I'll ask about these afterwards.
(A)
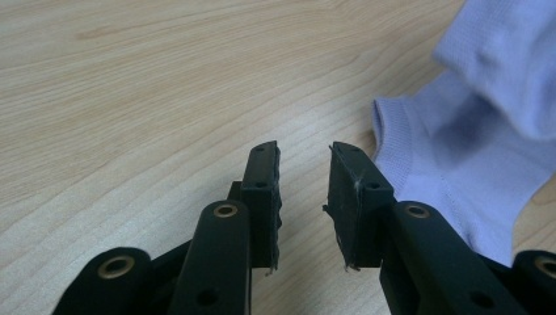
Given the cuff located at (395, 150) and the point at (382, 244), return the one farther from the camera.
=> the cuff located at (395, 150)
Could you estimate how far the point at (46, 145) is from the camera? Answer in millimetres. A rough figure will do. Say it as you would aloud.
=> one hundred thirty-five millimetres
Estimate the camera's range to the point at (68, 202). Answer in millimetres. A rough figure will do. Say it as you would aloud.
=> one hundred twenty-three millimetres
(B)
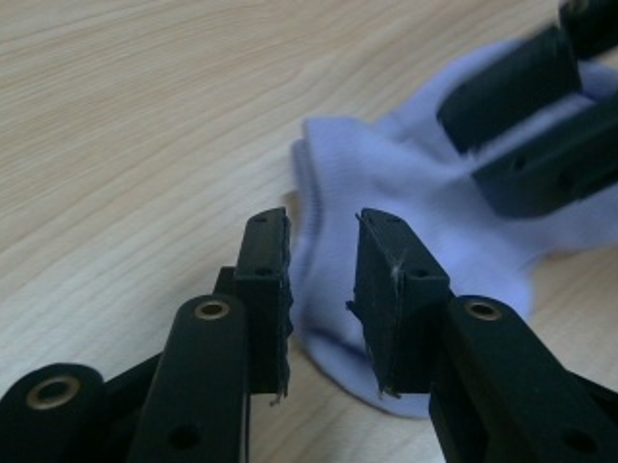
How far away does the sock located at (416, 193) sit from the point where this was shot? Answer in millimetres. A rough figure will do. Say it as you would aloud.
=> one hundred forty-nine millimetres
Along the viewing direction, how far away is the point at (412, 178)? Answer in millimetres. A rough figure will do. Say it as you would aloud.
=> one hundred forty-eight millimetres
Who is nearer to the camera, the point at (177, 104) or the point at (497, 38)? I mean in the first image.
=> the point at (497, 38)
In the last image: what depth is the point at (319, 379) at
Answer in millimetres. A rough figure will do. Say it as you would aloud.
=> one hundred twenty-seven millimetres
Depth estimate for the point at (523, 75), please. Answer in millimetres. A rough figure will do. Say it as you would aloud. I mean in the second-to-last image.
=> one hundred nine millimetres
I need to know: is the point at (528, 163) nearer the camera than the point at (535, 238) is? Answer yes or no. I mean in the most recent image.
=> yes
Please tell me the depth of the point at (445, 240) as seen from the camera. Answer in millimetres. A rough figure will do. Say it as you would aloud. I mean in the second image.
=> one hundred forty-seven millimetres
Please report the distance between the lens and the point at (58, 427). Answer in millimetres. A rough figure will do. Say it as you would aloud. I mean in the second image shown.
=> forty-nine millimetres
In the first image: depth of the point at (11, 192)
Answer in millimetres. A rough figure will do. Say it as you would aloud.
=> one hundred twenty-two millimetres
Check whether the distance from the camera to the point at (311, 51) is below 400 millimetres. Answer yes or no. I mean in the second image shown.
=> yes
